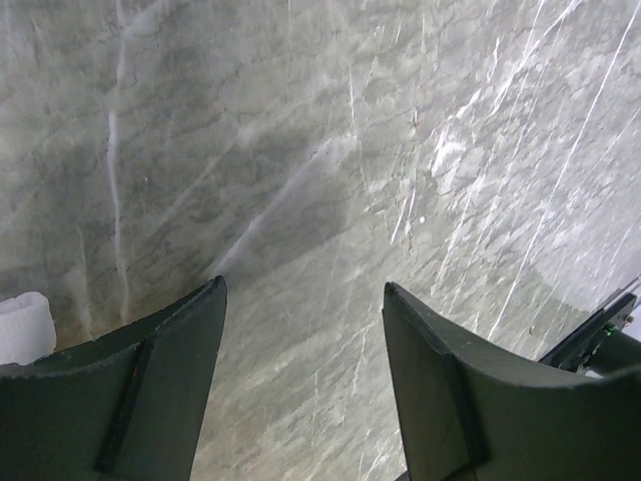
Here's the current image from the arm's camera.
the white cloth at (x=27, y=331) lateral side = Left.
